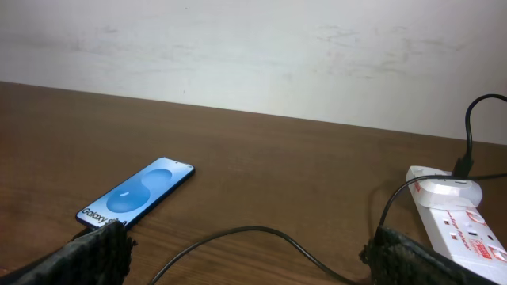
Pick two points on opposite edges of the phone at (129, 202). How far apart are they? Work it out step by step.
Physical span ≈ 15.7 cm
Edges: (92, 227), (188, 164)
Apparent span = √((188 − 92)² + (227 − 164)²) = 115 px
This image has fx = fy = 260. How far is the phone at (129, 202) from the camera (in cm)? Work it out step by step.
Distance from the camera = focal length × physical span / apparent span = 260 × 15.7 / 115 = 35.5 cm
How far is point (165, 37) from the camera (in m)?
0.614
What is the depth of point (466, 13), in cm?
45.5
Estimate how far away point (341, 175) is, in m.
0.424
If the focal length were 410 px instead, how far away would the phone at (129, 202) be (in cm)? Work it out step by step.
Distance from the camera = focal length × physical span / apparent span = 410 × 15.7 / 115 = 56.0 cm
